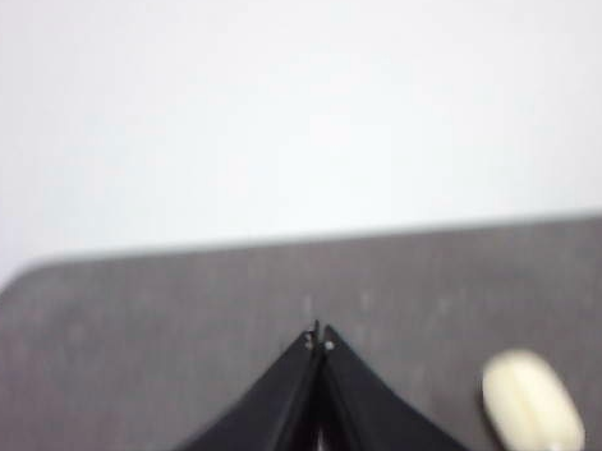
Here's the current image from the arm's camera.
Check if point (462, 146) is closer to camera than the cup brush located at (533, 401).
no
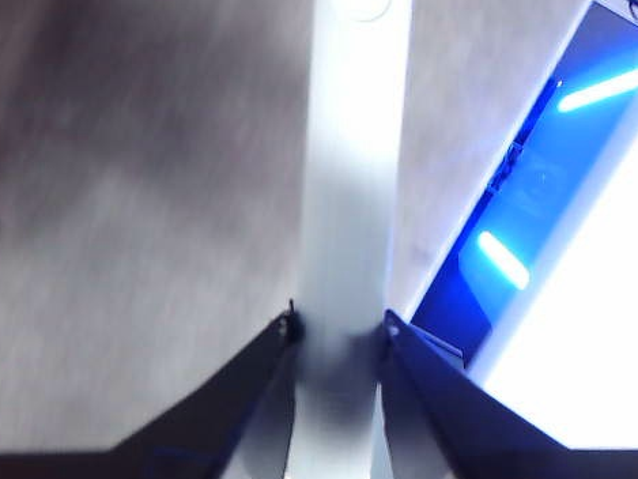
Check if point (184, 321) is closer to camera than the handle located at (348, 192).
no
